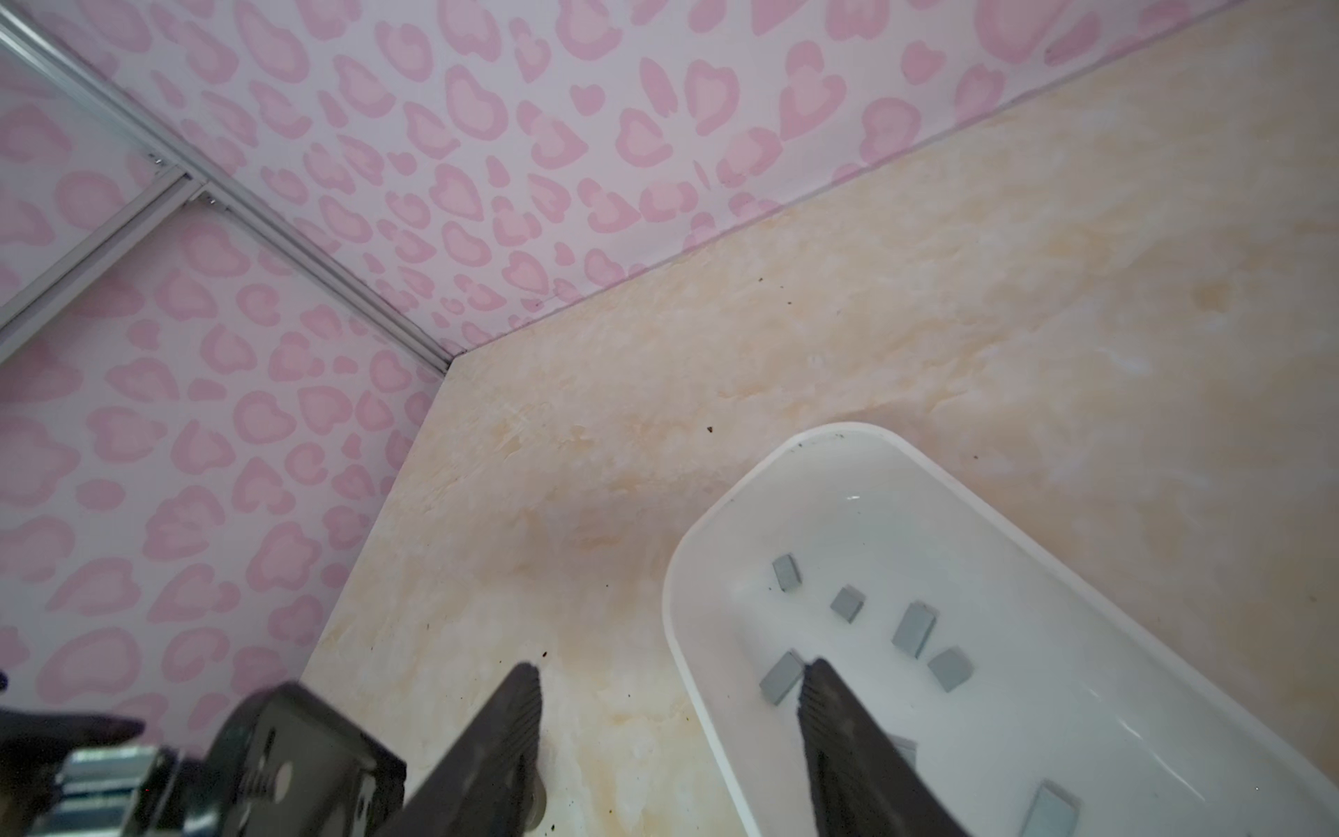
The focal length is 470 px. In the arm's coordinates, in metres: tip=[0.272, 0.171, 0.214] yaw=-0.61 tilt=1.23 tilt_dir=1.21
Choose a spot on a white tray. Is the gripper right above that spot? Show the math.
White tray: pixel (1081, 707)
Where the gripper would land: (901, 766)
Offset right in the picture ≈ 0.080 m
Offset up in the picture ≈ 0.016 m
Picture right, in the arm's axes = (cos(yaw), sin(yaw)) = (cos(-0.61), sin(-0.61)) = (0.820, -0.573)
Picture up, in the arm's axes = (-sin(yaw), cos(yaw)) = (0.573, 0.820)
Move = offset right × picture right + offset up × picture up = 0.080 × (0.820, -0.573) + 0.016 × (0.573, 0.820) = (0.075, -0.033) m
Goal = tip + move = (0.272, 0.171) + (0.075, -0.033) = (0.347, 0.138) m
Length of the move = √(0.075² + (-0.033)²) = 0.082 m
Lined up (within 0.02 m)? 0.082 ≥ 0.02, so no
